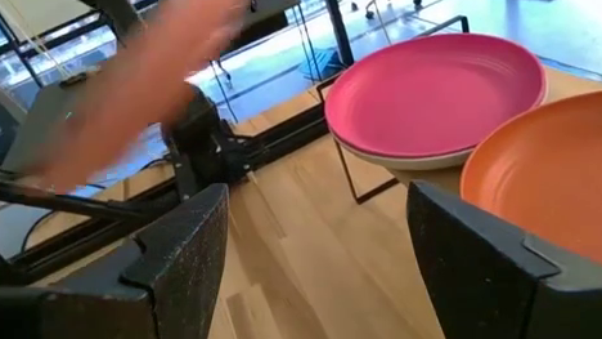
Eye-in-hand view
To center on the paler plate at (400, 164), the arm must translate right.
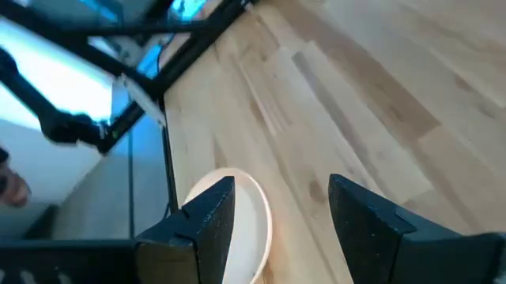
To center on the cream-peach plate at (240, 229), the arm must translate left.
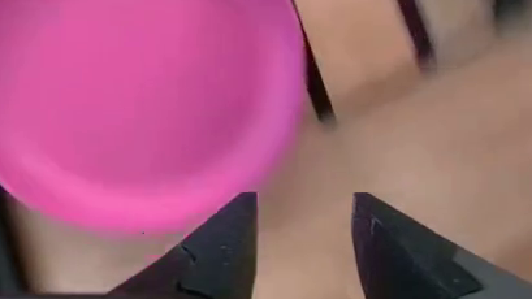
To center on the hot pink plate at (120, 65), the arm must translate left.
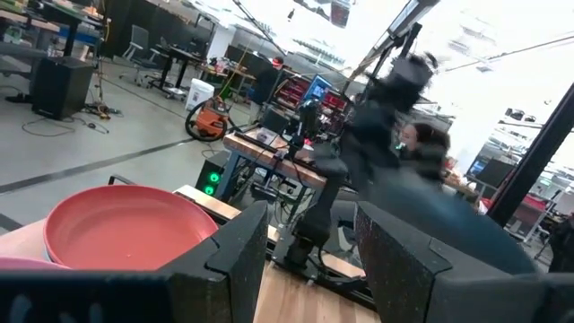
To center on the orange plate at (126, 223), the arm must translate left.
